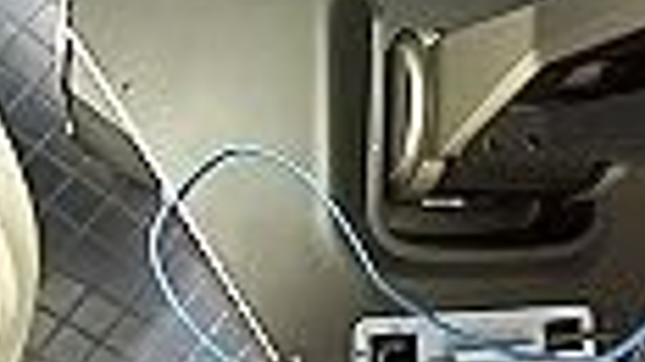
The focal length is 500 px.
The real-world distance between point x=508, y=253 and point x=430, y=47 is approximately 185 mm.
The range from the camera to point x=508, y=253 is 398 mm.
In camera coordinates, point x=430, y=47 has a depth of 323 mm.
The camera sees point x=169, y=52 at a depth of 393 mm.
The camera's distance to point x=219, y=8 comes out to 404 mm.
